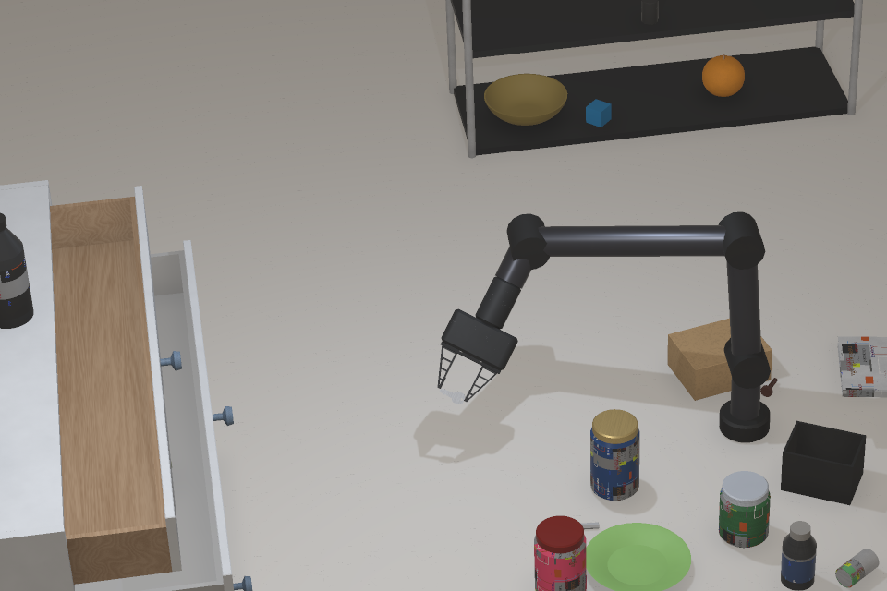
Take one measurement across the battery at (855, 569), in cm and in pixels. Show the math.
Real size: about 6.8 cm
Endpoints: (839, 582), (875, 554)
Apparent size = sqrt((875 - 839)^2 + (582 - 554)^2) = 46 px
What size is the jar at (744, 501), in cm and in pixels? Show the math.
Real size: about 11.3 cm
Endpoints: (742, 547), (746, 471)
Apparent size = sqrt((746 - 742)^2 + (547 - 471)^2) = 76 px
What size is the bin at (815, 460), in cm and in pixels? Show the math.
Real size: about 12.4 cm
Endpoints: (783, 454), (862, 471)
Apparent size = sqrt((862 - 783)^2 + (471 - 454)^2) = 81 px
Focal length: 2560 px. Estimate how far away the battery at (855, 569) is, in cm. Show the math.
Depth = focal length * real size / apparent size = 2560 * 6.8 / 46 = 378.4 cm
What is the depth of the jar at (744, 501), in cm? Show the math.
Depth = focal length * real size / apparent size = 2560 * 11.3 / 76 = 380.6 cm
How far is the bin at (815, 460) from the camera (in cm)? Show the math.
Depth = focal length * real size / apparent size = 2560 * 12.4 / 81 = 391.9 cm
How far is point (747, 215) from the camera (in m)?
3.857
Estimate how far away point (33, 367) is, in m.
3.374
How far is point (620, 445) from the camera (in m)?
3.868
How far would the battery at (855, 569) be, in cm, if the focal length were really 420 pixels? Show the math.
Depth = focal length * real size / apparent size = 420 * 6.8 / 46 = 62.1 cm
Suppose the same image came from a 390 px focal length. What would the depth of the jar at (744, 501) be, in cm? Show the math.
Depth = focal length * real size / apparent size = 390 * 11.3 / 76 = 58.0 cm
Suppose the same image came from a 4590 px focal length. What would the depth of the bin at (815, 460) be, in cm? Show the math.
Depth = focal length * real size / apparent size = 4590 * 12.4 / 81 = 702.7 cm
